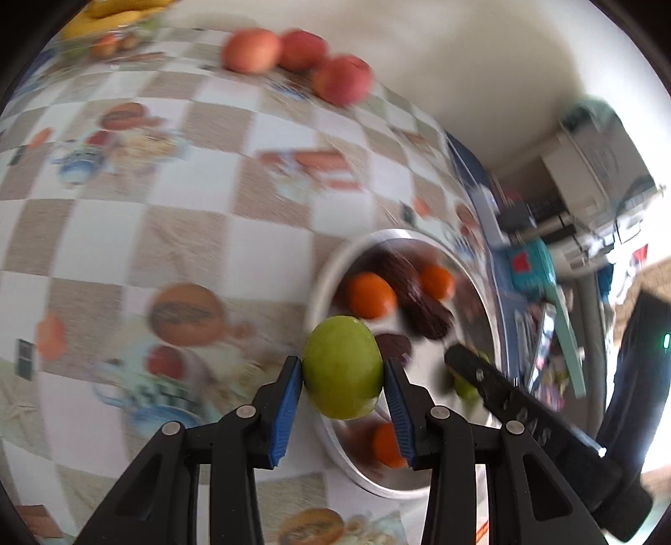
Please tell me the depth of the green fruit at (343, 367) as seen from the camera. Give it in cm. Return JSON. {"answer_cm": 10.3}
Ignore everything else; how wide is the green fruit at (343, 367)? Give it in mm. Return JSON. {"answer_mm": 35}
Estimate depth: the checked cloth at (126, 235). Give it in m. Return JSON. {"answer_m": 0.125}
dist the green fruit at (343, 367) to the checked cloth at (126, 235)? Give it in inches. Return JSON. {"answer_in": 6.4}
